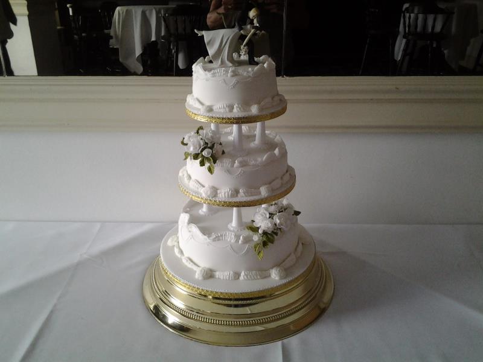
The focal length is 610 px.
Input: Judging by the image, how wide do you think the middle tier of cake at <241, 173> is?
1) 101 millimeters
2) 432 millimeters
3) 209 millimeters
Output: 3)
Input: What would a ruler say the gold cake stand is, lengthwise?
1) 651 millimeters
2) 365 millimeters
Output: 2)
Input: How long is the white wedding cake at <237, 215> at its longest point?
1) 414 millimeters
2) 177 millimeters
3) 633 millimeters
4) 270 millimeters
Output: 3)
